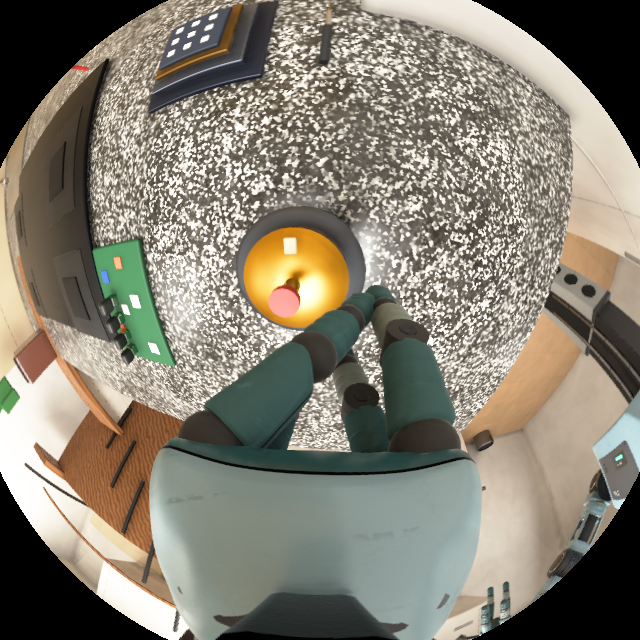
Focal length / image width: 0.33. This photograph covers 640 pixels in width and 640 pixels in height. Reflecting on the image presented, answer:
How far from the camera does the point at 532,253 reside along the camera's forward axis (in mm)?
202

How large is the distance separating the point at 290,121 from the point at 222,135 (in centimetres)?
8.4

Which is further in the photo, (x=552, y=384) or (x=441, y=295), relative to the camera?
(x=552, y=384)

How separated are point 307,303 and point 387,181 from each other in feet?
0.534

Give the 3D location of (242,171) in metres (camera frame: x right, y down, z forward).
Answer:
(-0.090, -0.172, 0.194)

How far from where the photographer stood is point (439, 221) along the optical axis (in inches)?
8.20

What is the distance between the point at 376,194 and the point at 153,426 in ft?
6.230

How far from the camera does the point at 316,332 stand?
0.075 metres

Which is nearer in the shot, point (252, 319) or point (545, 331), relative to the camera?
point (252, 319)

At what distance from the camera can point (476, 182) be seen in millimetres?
173

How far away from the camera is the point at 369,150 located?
176mm

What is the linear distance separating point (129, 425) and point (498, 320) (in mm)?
2162

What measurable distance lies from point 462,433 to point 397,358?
10.212ft

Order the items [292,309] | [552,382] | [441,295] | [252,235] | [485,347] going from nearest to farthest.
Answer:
[292,309] → [252,235] → [441,295] → [485,347] → [552,382]

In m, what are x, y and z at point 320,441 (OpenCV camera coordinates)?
(0.001, 0.302, 0.472)

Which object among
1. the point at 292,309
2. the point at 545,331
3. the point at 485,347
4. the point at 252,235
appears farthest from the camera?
the point at 545,331

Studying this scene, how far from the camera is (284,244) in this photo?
0.184 m

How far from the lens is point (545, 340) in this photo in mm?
1283

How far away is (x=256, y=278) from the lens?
205 millimetres

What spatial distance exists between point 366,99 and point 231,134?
0.523 feet

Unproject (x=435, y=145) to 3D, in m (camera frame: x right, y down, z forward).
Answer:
(0.132, -0.199, 0.160)

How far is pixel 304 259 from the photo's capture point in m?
0.191

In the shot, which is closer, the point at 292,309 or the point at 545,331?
the point at 292,309
